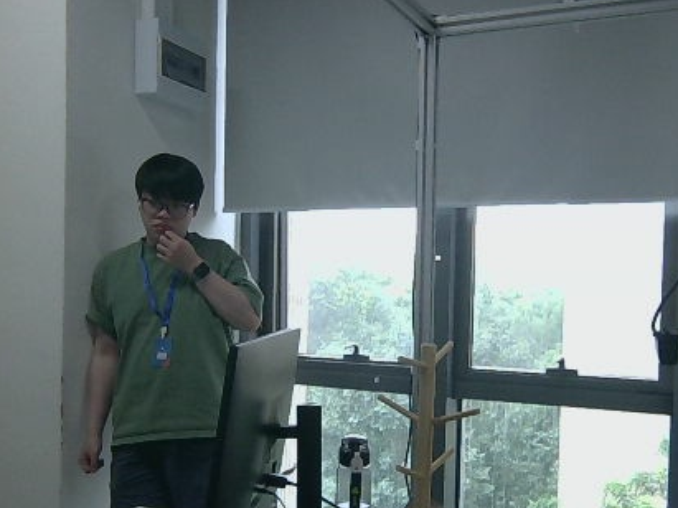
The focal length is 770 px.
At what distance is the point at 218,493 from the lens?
0.983 metres

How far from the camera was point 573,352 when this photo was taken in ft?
9.026

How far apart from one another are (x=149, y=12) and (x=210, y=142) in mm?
550

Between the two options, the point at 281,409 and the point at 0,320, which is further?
the point at 0,320

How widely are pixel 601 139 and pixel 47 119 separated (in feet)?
5.668

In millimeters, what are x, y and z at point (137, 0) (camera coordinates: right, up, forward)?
(-662, 833, 2652)

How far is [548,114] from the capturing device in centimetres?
257.9

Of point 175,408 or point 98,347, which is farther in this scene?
point 98,347

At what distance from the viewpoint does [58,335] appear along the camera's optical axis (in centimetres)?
232.0

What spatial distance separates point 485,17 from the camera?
1.428 meters

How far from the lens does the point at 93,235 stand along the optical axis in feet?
8.003

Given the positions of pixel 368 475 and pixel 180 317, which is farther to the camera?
pixel 180 317

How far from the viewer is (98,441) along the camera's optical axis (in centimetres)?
234.1

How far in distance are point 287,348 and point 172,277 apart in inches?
42.59

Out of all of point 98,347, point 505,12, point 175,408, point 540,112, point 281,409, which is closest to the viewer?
point 281,409

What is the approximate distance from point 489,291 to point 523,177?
1.614 ft

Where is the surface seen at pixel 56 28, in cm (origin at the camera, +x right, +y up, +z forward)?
(-82.3, 65.5, 235.4)

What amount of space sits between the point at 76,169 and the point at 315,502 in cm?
152.7

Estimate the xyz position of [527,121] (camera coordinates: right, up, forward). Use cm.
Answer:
(63.6, 44.8, 260.6)

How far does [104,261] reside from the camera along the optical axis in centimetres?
243.4

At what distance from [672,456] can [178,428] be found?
1.654 metres

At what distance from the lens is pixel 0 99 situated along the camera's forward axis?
7.959 ft

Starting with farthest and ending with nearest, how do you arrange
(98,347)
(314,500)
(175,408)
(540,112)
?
(540,112) → (98,347) → (175,408) → (314,500)
